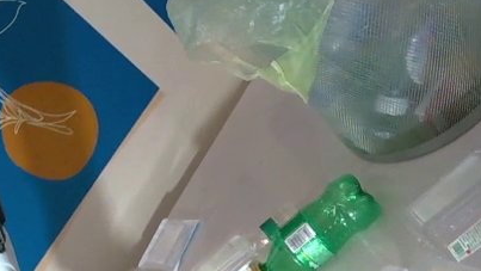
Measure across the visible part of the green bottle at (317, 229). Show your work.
Real size ≈ 15.3 cm
Endpoints: (252, 268), (372, 198)
Size in the image = √((372 − 252)² + (268 − 198)²) = 139 px
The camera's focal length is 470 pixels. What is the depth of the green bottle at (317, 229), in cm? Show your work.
Depth = focal length × real size ÷ size in the image = 470 × 15.3 ÷ 139 = 51.7 cm
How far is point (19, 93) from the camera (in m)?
0.741
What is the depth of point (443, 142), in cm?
50.2
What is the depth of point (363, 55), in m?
0.431
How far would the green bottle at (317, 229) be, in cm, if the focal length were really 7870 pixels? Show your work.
Depth = focal length × real size ÷ size in the image = 7870 × 15.3 ÷ 139 = 866.3 cm
